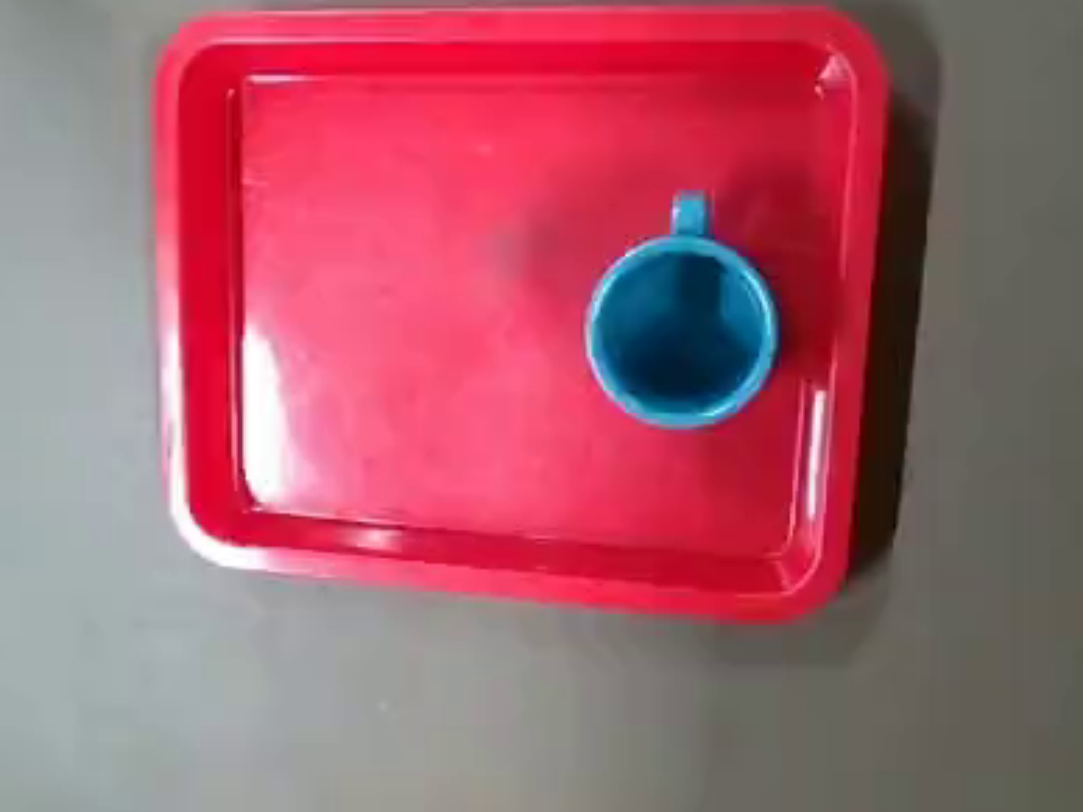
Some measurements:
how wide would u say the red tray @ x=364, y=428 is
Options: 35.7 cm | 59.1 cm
35.7 cm
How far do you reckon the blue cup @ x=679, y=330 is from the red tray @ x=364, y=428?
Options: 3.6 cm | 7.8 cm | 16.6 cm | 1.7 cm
16.6 cm
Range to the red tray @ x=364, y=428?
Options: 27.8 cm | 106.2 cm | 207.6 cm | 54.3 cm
54.3 cm
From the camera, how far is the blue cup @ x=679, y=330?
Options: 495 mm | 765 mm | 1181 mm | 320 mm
495 mm
